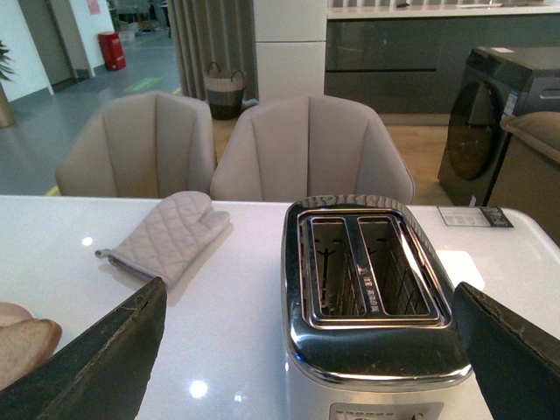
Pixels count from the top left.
In gripper-forward terms, how far away is the toaster at 367,359 from the tips?
=> about 0.090 m
quick check: the toaster at 367,359 left or right of the tool tip
=> right
